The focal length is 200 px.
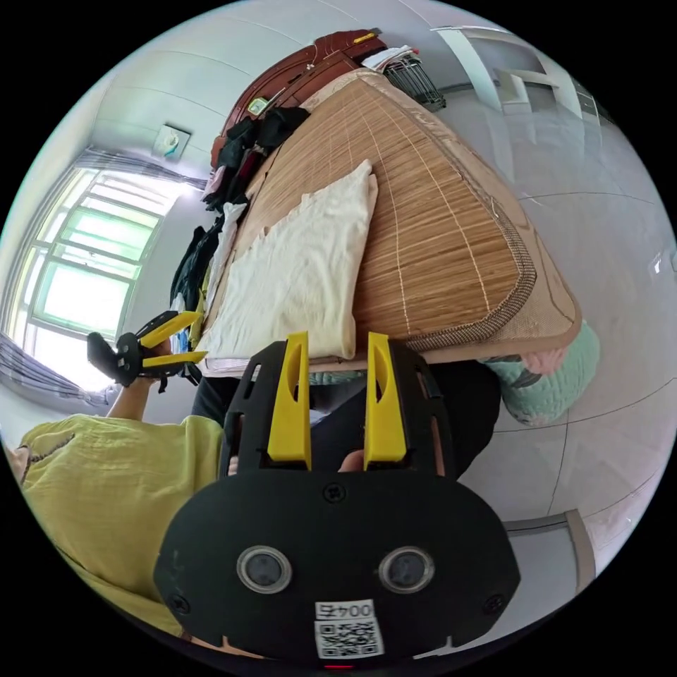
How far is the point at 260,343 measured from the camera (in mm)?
313

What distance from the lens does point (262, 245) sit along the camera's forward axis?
0.51 m

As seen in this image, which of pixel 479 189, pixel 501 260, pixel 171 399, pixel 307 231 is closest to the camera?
pixel 501 260

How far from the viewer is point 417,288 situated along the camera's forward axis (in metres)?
0.17

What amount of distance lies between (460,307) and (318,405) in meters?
0.96

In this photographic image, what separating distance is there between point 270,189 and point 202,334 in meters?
0.75

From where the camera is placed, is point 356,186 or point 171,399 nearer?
point 356,186

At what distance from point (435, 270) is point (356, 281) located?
3.59 inches

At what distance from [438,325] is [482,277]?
5.8 centimetres

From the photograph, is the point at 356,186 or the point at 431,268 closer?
the point at 431,268

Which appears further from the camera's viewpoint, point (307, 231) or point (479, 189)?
point (307, 231)

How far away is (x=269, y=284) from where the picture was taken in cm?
40.7

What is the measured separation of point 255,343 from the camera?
0.33 meters

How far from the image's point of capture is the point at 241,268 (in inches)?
23.06

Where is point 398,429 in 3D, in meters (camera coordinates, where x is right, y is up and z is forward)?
(0.022, -0.032, 0.067)

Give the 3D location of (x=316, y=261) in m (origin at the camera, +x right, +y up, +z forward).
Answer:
(-0.036, 0.124, 0.288)

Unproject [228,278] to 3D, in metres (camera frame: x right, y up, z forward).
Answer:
(-0.476, 0.271, 0.733)

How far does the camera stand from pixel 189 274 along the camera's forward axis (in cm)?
85.8

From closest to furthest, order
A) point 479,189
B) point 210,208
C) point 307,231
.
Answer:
point 479,189 → point 307,231 → point 210,208

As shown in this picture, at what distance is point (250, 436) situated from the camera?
6.3 cm

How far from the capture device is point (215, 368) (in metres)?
0.54

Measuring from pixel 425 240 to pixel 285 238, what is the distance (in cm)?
35.4

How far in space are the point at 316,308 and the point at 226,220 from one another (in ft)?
3.28
